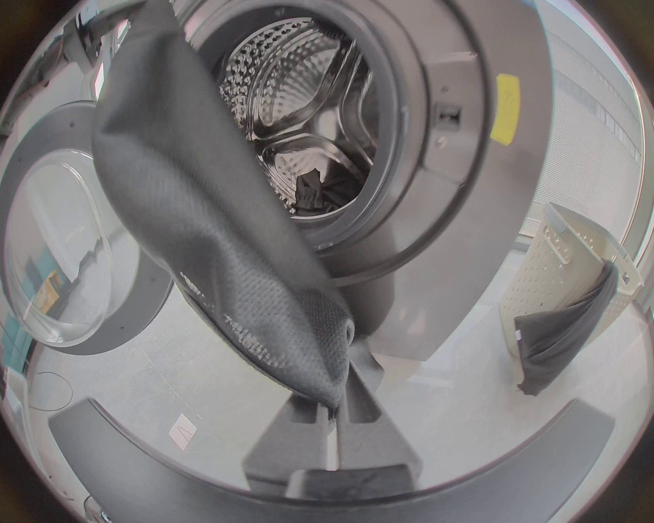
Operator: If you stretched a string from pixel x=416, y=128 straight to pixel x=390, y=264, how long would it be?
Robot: Around 0.148 m, point to point.
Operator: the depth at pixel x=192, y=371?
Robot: Pixel x=192, y=371 sits about 0.393 m away.
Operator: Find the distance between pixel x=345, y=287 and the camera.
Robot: It's about 0.265 m away.
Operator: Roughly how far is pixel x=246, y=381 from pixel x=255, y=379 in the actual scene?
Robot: Around 0.026 m, point to point.
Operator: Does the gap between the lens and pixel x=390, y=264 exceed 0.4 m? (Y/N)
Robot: N
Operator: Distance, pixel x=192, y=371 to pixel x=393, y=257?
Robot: The distance is about 0.618 m.
